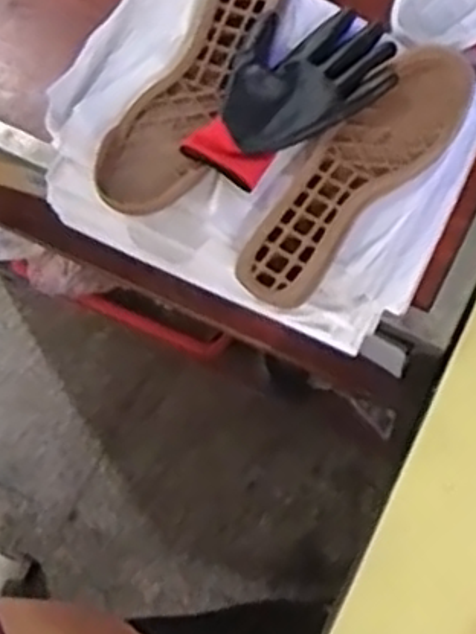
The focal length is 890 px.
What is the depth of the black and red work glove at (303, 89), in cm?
80.2
